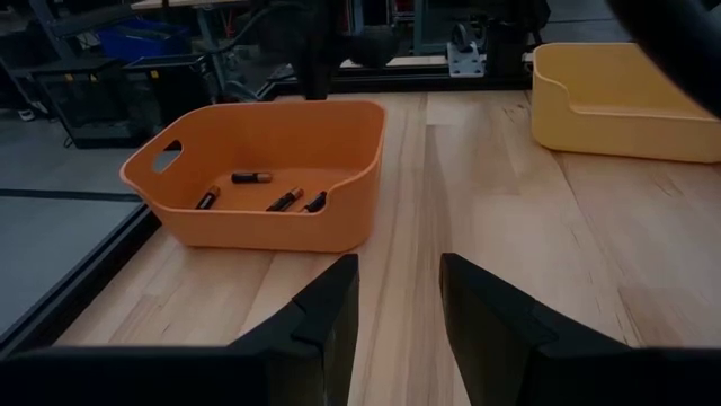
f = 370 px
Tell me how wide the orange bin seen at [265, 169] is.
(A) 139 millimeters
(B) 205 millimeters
B
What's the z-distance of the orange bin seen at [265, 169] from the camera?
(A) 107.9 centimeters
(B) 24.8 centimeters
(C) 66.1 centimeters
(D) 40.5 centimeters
D
